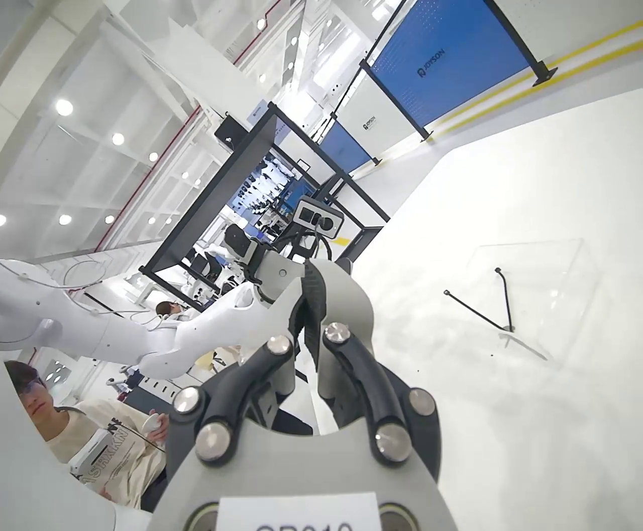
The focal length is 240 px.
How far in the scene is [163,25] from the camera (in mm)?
1911

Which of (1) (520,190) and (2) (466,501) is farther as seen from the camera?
(1) (520,190)

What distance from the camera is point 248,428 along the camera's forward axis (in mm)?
62

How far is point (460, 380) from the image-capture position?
0.225 meters

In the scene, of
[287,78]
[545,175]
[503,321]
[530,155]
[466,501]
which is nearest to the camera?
[466,501]

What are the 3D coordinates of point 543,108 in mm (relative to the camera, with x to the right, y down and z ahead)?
(1172, -770, 1148)

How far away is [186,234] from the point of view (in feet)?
2.621

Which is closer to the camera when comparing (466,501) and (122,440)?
(466,501)

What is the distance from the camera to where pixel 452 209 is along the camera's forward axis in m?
0.411

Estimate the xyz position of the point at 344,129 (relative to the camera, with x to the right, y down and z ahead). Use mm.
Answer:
(349, -1539, 2882)

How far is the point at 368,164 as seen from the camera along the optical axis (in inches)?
129.50

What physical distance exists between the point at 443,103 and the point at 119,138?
3.189m

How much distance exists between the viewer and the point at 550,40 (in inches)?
42.06

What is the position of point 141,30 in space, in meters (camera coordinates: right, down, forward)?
(-1.377, -1.821, 1.780)

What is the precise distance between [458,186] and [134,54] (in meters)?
3.046

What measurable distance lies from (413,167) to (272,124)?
1.597 meters

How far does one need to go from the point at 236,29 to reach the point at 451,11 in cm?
270.0

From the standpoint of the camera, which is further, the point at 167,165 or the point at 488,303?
the point at 167,165

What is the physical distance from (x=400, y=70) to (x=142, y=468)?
8.406ft

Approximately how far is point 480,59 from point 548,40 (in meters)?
0.374

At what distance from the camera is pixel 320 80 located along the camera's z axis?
450.7 centimetres

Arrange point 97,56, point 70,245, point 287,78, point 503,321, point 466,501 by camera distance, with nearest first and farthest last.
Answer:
point 466,501 → point 503,321 → point 97,56 → point 70,245 → point 287,78

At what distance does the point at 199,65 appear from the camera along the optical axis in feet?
6.758
